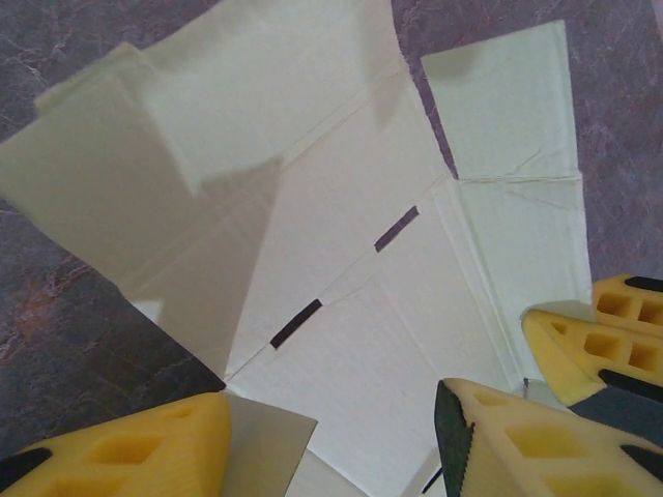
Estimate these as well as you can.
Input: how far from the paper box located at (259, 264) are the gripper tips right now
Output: I estimate 44 mm.
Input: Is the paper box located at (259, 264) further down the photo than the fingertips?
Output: No.
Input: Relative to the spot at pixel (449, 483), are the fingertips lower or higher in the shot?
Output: In the shot, the fingertips appear higher than the spot at pixel (449, 483).
